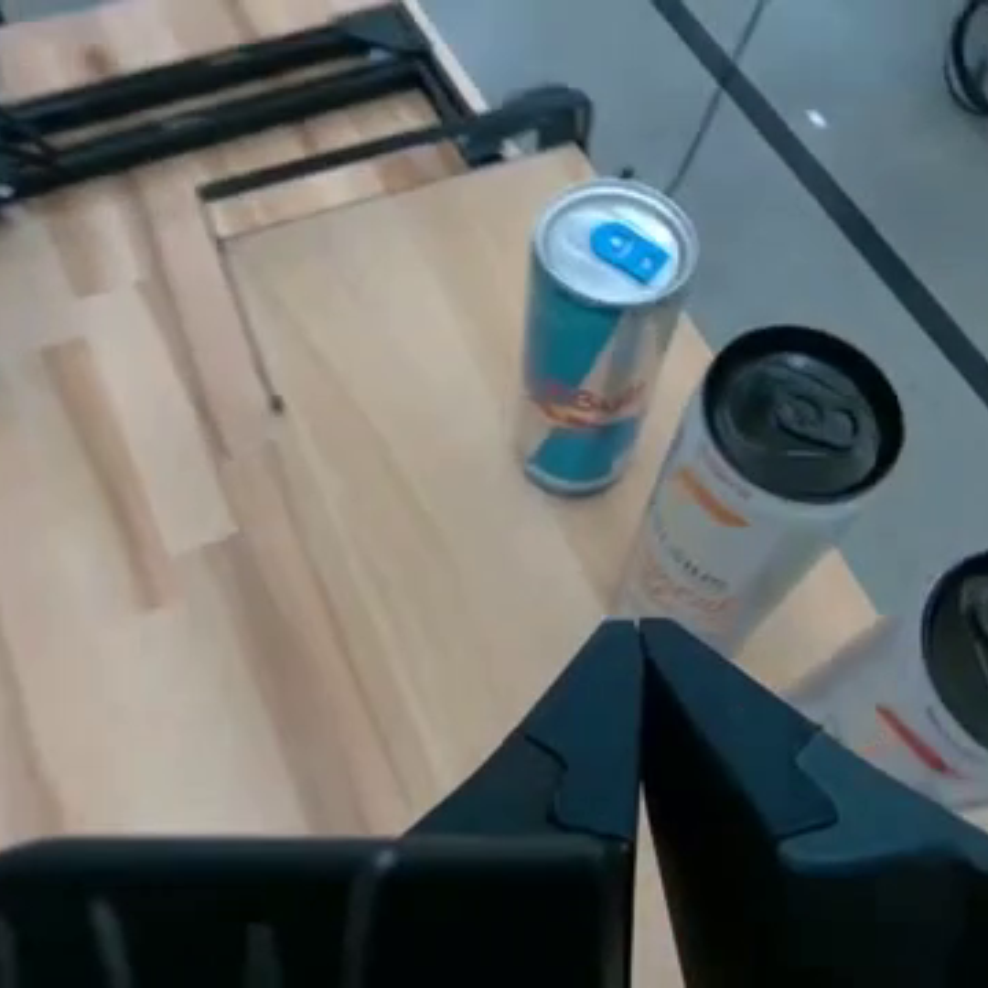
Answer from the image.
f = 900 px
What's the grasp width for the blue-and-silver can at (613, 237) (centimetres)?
4.9
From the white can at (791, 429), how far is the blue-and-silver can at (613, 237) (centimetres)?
9.5
